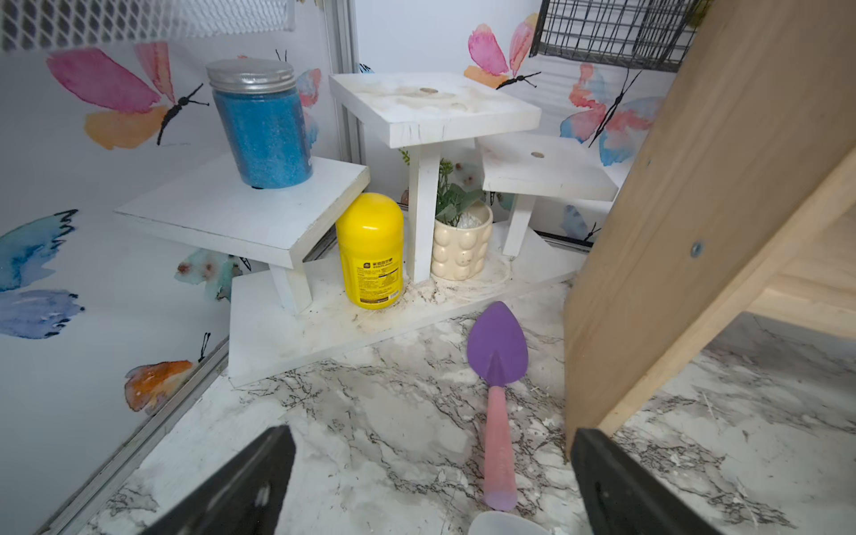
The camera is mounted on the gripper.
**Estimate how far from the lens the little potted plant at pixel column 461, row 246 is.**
That's 381 mm.

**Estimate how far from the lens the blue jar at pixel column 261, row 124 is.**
That's 238 mm.

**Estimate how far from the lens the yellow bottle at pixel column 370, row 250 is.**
That's 309 mm.

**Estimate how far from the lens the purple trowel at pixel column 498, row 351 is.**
That's 349 mm.

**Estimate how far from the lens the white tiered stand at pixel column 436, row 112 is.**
That's 232 mm.

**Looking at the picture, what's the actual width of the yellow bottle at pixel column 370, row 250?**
67 mm or so.

